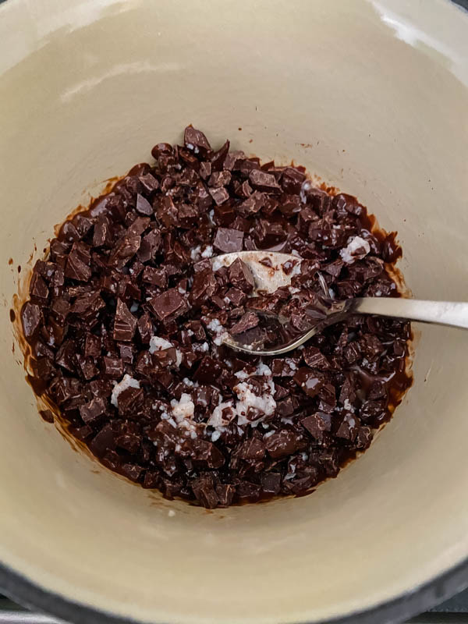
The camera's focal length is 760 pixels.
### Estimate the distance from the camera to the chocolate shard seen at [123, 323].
33.6 centimetres

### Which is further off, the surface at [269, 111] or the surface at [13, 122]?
The surface at [269, 111]

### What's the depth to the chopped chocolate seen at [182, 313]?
34.0 centimetres

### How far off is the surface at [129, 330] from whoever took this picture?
33.6 centimetres

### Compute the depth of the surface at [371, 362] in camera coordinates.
34.8 centimetres

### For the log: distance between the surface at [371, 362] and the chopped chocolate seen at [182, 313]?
9.0 centimetres

